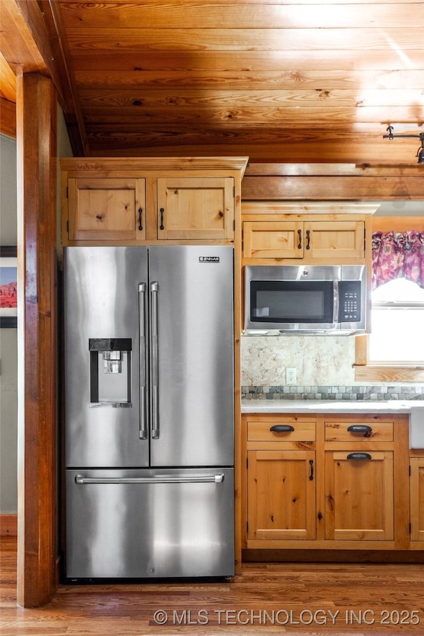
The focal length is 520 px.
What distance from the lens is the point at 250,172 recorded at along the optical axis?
11.8 ft

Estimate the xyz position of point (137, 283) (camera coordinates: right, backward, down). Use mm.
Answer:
(-408, -2869, -187)

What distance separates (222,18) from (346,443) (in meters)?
2.44

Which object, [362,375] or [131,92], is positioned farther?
[362,375]

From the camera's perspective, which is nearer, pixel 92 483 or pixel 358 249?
pixel 92 483

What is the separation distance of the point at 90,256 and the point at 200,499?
1.45 metres

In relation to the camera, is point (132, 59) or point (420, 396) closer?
point (132, 59)

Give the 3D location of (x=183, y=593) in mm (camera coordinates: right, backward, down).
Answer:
(-145, -2705, 1424)

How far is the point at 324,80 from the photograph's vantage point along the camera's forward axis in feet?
10.0

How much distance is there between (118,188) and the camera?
2951 mm

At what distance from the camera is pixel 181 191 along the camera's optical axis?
2959 mm

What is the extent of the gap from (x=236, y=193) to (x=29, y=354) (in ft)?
4.66

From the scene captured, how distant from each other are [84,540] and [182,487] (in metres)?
0.59

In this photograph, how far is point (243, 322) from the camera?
3.45 m

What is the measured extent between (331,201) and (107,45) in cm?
178

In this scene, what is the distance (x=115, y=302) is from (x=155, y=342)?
0.31m

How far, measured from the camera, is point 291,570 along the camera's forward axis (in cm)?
302

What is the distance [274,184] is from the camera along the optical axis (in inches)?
143

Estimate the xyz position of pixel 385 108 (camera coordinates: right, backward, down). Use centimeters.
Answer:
(108, -326, -130)

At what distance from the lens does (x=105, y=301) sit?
287 cm

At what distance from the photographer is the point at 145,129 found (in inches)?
136
